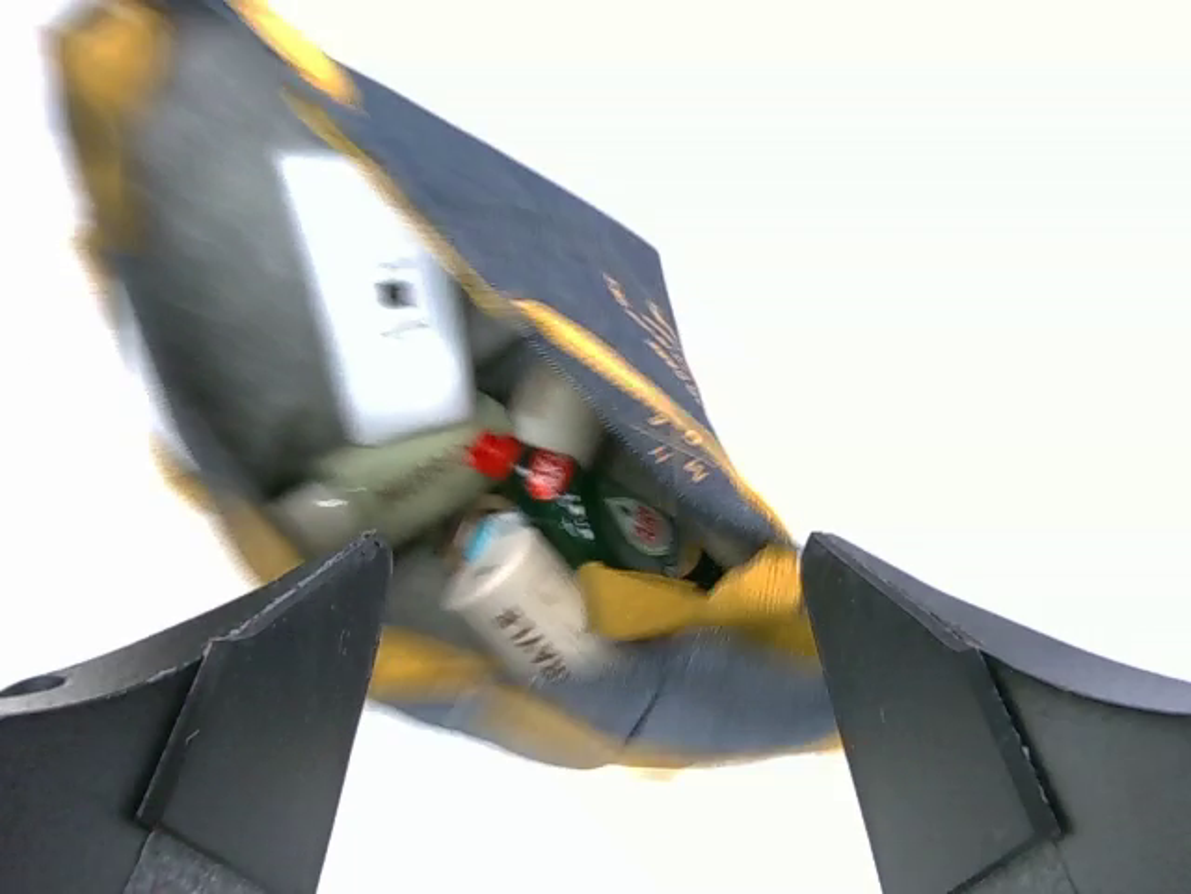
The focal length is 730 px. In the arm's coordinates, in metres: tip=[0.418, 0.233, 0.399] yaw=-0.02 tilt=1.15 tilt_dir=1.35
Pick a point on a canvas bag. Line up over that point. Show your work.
Canvas bag: at (134, 84)
Going straight down, the gripper lands at: (374, 611)
Gap right in the image ≈ -0.136 m
Gap up in the image ≈ 0.212 m
Image right, in the arm's axes = (cos(yaw), sin(yaw)) = (cos(-0.02), sin(-0.02)) = (1.000, -0.020)
Image up, in the arm's axes = (-sin(yaw), cos(yaw)) = (0.020, 1.000)
Move = gap right * image right + gap up * image up = -0.136 * (1.000, -0.020) + 0.212 * (0.020, 1.000) = (-0.132, 0.215) m
Target = tip + move = (0.418, 0.233) + (-0.132, 0.215) = (0.286, 0.448) m
Distance to move = sqrt((-0.132)^2 + 0.215^2) = 0.252 m
Already lined up (within 0.02 m)? 0.252 >= 0.02, so no
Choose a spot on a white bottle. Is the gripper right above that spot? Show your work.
White bottle: at (386, 308)
Going straight down, the gripper lands at: (374, 611)
Gap right in the image ≈ -0.020 m
Gap up in the image ≈ 0.157 m
Image right, in the arm's axes = (cos(yaw), sin(yaw)) = (cos(-0.02), sin(-0.02)) = (1.000, -0.020)
Image up, in the arm's axes = (-sin(yaw), cos(yaw)) = (0.020, 1.000)
Move = gap right * image right + gap up * image up = -0.020 * (1.000, -0.020) + 0.157 * (0.020, 1.000) = (-0.017, 0.157) m
Target = tip + move = (0.418, 0.233) + (-0.017, 0.157) = (0.401, 0.390) m
Distance to move = sqrt((-0.017)^2 + 0.157^2) = 0.158 m
Lined up (within 0.02 m)? 0.158 >= 0.02, so no
